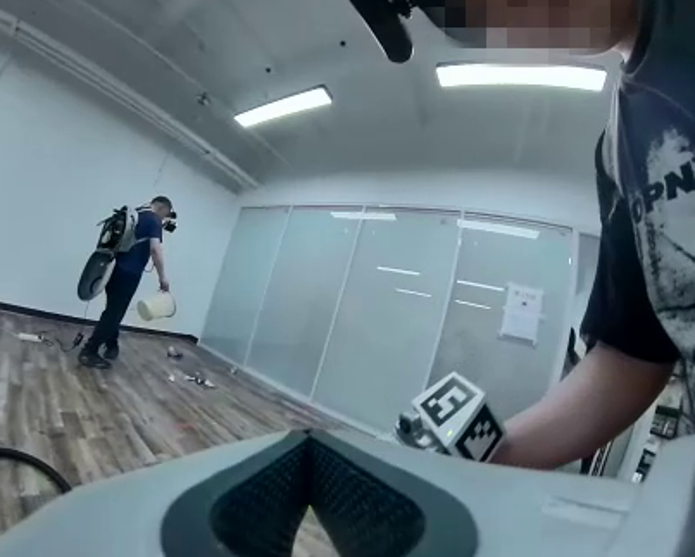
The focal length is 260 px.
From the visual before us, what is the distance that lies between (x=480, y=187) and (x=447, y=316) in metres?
1.37

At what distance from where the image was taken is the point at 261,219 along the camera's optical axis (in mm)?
3785

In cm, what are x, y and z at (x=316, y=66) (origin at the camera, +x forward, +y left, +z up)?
(259.7, 26.4, 244.0)

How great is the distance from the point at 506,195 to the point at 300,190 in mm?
2511

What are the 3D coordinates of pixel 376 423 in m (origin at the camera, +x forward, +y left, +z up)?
(2.319, -0.319, -1.385)

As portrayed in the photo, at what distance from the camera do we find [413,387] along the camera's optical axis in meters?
2.30

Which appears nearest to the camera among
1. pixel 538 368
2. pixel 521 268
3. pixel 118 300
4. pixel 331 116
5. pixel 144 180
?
pixel 118 300

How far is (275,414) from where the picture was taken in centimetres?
208.4

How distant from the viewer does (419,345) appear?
240.2 centimetres

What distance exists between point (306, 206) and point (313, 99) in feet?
4.85

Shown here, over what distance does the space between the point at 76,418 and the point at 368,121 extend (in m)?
4.10

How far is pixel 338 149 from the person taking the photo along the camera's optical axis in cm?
351.3

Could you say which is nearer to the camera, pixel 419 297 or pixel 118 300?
pixel 118 300

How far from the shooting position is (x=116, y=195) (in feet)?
7.86

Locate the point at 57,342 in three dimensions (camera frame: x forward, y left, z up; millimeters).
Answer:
(1482, 2634, -526)

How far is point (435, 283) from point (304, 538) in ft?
7.39

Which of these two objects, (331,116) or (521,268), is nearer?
(521,268)

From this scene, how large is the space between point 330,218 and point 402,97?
167.5cm

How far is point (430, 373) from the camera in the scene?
2.28 metres

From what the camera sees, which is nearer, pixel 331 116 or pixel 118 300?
pixel 118 300

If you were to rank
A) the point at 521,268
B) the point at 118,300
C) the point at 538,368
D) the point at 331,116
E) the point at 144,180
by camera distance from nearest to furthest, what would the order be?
1. the point at 118,300
2. the point at 538,368
3. the point at 521,268
4. the point at 144,180
5. the point at 331,116

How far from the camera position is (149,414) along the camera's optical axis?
49.16 inches

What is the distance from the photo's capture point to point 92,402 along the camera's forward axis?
1.04 meters
